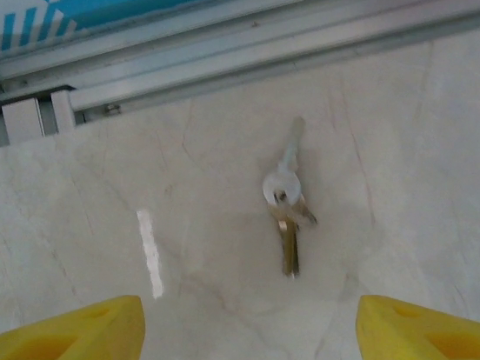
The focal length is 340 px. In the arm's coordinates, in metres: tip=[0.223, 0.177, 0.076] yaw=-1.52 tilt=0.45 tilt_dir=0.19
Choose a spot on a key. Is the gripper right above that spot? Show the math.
Key: at (283, 188)
Where the gripper would land: (257, 261)
Gap right in the image ≈ 0.011 m
Gap up in the image ≈ 0.033 m
Image right, in the arm's axes = (cos(yaw), sin(yaw)) = (cos(-1.52), sin(-1.52)) = (0.051, -0.999)
Image up, in the arm's axes = (-sin(yaw), cos(yaw)) = (0.999, 0.051)
Move = gap right · image right + gap up · image up = 0.011 · (0.051, -0.999) + 0.033 · (0.999, 0.051) = (0.034, -0.009) m
New position = tip + move = (0.223, 0.177) + (0.034, -0.009) = (0.257, 0.168) m
Length of the move = √(0.034² + (-0.009)²) = 0.035 m
Lined up (within 0.02 m)? 0.035 ≥ 0.02, so no
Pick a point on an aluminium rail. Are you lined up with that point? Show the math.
Aluminium rail: at (261, 44)
Where the gripper would land: (257, 261)
Gap right in the image ≈ 0.002 m
Gap up in the image ≈ 0.100 m
Image right, in the arm's axes = (cos(yaw), sin(yaw)) = (cos(-1.52), sin(-1.52)) = (0.051, -0.999)
Image up, in the arm's axes = (-sin(yaw), cos(yaw)) = (0.999, 0.051)
Move = gap right · image right + gap up · image up = 0.002 · (0.051, -0.999) + 0.100 · (0.999, 0.051) = (0.100, 0.003) m
New position = tip + move = (0.223, 0.177) + (0.100, 0.003) = (0.323, 0.180) m
Length of the move = √(0.100² + 0.003²) = 0.100 m
Lined up (within 0.02 m)? 0.100 ≥ 0.02, so no
